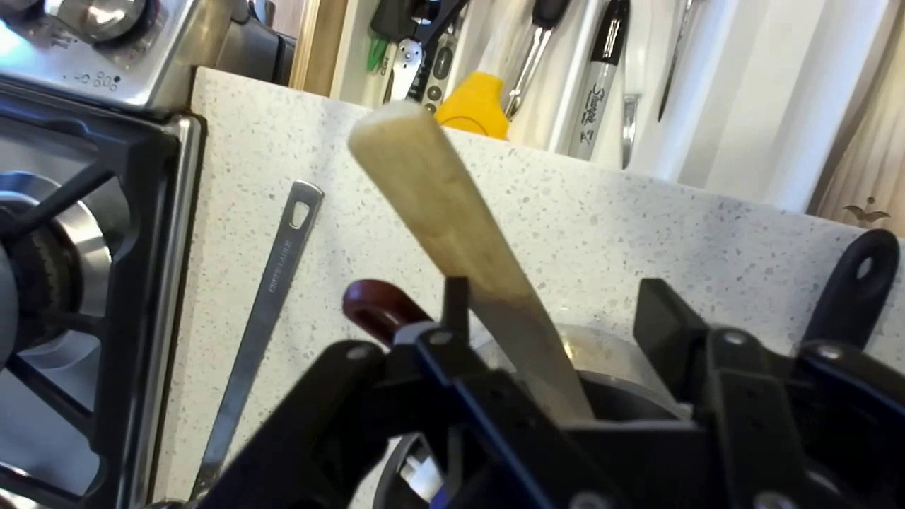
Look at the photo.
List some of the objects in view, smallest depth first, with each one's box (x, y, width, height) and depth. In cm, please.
- wooden spatula: [349, 102, 244, 320]; 12.6 cm
- black handle utensil: [802, 229, 97, 120]; 26.8 cm
- gas stove: [0, 0, 295, 117]; 31.5 cm
- metal utensil: [190, 181, 134, 319]; 34.0 cm
- gas stove: [0, 86, 203, 423]; 37.4 cm
- yellow plastic tool: [435, 71, 74, 69]; 40.9 cm
- white drawer organizer: [331, 0, 569, 212]; 41.9 cm
- metal utensil: [622, 0, 32, 169]; 42.5 cm
- metal utensil: [504, 0, 67, 120]; 42.6 cm

